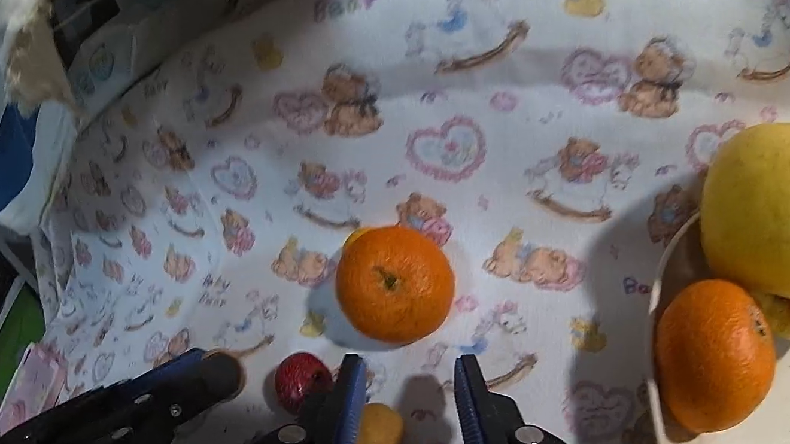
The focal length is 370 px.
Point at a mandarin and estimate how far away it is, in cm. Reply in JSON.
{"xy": [394, 275], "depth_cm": 13.9}
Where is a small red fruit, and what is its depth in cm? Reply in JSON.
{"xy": [301, 375], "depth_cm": 13.9}
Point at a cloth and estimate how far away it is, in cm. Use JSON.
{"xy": [557, 130], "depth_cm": 13.8}
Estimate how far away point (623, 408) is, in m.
0.115
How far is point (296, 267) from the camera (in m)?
0.217
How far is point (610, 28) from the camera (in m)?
0.098
